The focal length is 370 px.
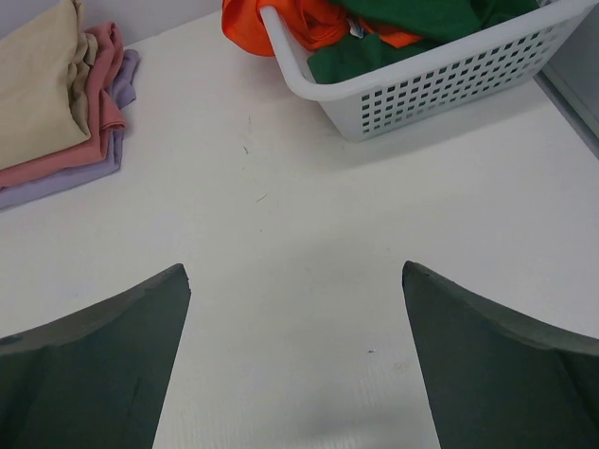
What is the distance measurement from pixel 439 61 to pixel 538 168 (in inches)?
5.58

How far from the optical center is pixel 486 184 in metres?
0.317

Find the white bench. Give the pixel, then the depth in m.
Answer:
(280, 233), 0.335 m

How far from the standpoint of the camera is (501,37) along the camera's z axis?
251mm

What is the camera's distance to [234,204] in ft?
1.198

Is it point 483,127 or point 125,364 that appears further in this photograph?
point 483,127

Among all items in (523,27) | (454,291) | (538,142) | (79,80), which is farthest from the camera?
(79,80)

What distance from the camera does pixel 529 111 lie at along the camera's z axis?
343mm

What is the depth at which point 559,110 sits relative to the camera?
359 millimetres

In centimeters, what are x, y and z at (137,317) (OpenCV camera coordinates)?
(-4.5, 2.6, 9.9)

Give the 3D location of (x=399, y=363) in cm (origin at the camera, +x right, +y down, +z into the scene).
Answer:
(7.3, 10.1, 26.1)

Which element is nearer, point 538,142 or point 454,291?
point 454,291

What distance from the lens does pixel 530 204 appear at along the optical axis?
0.980 ft

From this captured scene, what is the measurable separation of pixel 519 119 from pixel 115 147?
43.9 cm

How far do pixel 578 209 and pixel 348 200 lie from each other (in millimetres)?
186

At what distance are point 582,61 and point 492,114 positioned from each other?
0.282ft

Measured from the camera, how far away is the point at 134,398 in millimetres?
98

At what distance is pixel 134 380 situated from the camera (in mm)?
98
